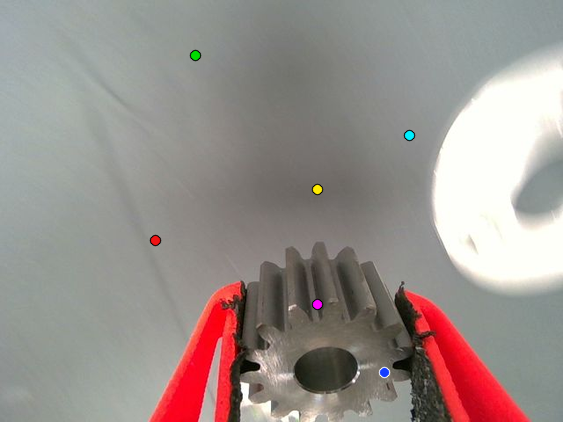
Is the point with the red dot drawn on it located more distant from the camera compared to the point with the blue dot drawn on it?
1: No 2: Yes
2
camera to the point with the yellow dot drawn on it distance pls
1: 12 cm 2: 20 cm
2
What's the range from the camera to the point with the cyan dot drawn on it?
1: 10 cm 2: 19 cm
2
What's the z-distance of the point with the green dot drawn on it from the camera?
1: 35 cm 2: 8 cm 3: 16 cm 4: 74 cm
3
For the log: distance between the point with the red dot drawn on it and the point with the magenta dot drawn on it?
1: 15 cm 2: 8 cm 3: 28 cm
1
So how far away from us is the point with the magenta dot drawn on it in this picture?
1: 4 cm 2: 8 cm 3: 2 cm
2
